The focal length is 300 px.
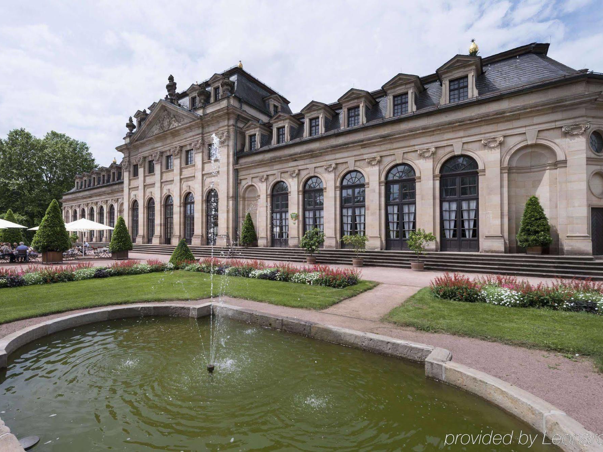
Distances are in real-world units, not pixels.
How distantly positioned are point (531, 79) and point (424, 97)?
211 inches

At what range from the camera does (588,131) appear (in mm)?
14453

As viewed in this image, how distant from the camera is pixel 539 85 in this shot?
15026mm

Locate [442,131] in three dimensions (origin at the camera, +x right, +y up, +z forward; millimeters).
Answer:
(8138, 5494, 17682)

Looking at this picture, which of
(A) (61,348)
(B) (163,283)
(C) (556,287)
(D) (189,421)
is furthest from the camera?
(B) (163,283)

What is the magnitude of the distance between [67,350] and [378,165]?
18.3m

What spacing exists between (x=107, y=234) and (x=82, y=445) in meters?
42.4

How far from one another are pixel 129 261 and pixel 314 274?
1060 cm

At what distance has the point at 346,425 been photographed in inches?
140

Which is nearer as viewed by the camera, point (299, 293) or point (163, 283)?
point (299, 293)

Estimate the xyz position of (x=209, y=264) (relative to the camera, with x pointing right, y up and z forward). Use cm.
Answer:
(-498, -207, 1572)

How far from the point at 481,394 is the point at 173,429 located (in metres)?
3.96

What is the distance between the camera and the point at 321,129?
73.2 feet

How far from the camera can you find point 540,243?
47.8ft

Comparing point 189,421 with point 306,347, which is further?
point 306,347

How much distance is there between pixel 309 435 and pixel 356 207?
18.4 m

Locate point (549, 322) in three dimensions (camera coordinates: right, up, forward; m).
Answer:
(5.29, -2.07, 6.63)

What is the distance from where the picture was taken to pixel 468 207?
56.6ft

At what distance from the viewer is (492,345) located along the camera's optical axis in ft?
18.2

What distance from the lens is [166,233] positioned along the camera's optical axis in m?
31.0

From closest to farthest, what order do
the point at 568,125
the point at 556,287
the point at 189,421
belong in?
the point at 189,421, the point at 556,287, the point at 568,125

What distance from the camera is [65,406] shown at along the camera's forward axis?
3741mm
